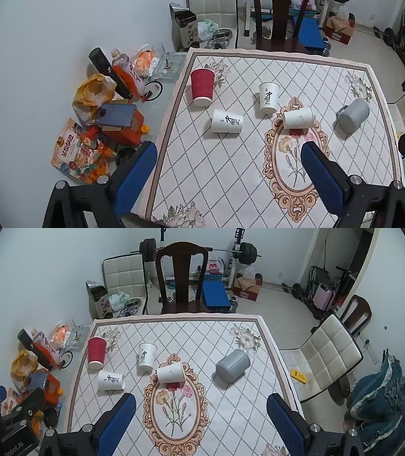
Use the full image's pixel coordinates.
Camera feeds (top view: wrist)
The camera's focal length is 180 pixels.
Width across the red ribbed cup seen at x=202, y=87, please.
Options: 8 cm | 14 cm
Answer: 8 cm
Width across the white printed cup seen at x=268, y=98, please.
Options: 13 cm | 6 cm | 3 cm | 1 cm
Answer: 6 cm
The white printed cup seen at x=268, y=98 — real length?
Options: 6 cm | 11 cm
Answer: 11 cm
